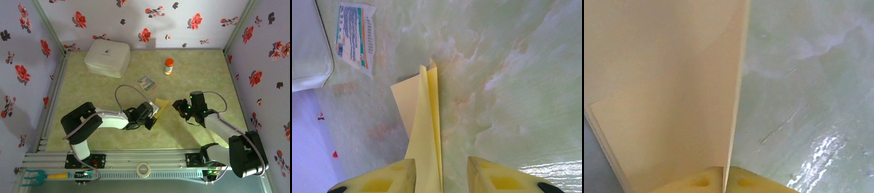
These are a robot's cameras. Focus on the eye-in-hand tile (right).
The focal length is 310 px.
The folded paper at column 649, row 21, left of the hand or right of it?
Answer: left
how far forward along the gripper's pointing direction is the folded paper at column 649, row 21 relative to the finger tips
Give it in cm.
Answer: 2.7 centimeters
